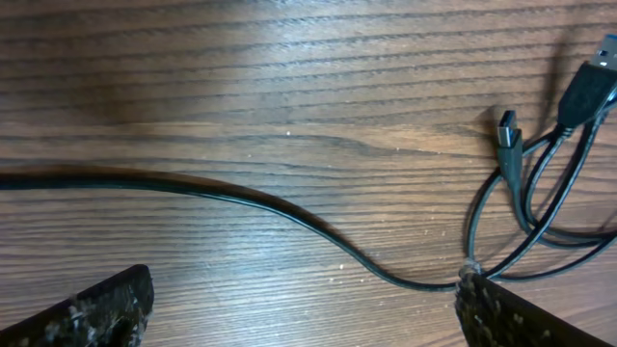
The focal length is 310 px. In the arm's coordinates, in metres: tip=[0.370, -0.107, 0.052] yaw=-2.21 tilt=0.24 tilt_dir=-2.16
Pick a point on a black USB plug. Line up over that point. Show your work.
Black USB plug: pixel (508, 133)
Spot straight below the gripper: (277, 192)
Error right in the picture: about 0.114 m
Error up in the picture: about 0.024 m
Picture right, in the arm's axes = (cos(yaw), sin(yaw)) = (cos(-2.21), sin(-2.21)) = (-0.597, -0.803)
Picture up, in the arm's axes = (-sin(yaw), cos(yaw)) = (0.803, -0.597)
Move = error right * picture right + error up * picture up = 0.114 * (-0.597, -0.803) + 0.024 * (0.803, -0.597) = (-0.049, -0.106) m
Goal = tip + move = (0.370, -0.107) + (-0.049, -0.106) = (0.321, -0.213) m
Length of the move = sqrt((-0.049)^2 + (-0.106)^2) = 0.117 m
Lined up to begin with (within 0.02 m)? 0.117 >= 0.02, so no
